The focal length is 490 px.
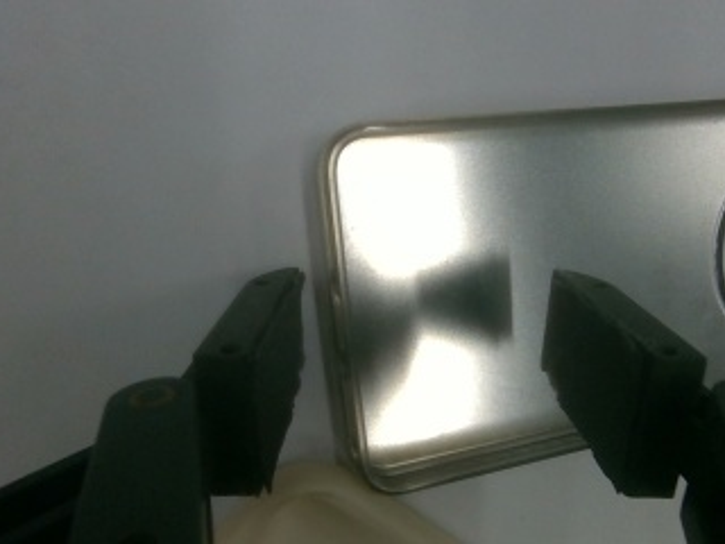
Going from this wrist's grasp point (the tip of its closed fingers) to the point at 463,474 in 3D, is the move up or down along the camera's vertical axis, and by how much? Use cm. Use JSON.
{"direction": "down", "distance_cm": 4.3}

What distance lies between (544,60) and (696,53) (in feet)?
0.149

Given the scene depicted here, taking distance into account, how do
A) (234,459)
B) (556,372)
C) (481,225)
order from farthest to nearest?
(481,225) > (556,372) > (234,459)

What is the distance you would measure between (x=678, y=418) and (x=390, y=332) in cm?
6.2

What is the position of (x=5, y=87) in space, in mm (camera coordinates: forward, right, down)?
(91, -65, -34)

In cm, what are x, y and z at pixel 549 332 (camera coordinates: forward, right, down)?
(9.4, 3.6, 1.2)

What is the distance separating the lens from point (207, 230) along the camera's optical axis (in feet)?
0.336

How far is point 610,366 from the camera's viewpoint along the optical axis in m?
0.074

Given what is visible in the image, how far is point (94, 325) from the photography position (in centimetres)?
10.0

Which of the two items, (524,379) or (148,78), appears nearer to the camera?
(148,78)

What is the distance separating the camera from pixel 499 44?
0.112 meters

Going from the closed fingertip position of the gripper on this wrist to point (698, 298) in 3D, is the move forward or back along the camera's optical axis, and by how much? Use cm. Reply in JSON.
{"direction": "forward", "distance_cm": 2.3}

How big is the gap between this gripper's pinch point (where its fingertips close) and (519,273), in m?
0.028

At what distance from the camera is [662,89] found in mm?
123

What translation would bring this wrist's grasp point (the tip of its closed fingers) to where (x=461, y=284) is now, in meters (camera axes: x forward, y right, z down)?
(0.005, 0.011, -0.003)

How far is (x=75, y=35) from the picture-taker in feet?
0.304

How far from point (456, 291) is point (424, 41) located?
0.057m

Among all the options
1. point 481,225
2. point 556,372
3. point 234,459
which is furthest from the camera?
point 481,225

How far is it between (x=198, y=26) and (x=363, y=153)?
1.60 inches

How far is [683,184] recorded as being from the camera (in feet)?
0.422

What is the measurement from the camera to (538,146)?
117 mm

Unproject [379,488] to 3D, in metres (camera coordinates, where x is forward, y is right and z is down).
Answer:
(0.114, 0.004, 0.050)

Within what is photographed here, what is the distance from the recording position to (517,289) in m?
0.121

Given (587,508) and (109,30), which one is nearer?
(109,30)

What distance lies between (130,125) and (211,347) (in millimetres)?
55

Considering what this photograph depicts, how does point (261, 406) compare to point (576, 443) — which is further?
point (576, 443)

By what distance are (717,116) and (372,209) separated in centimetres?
9.9
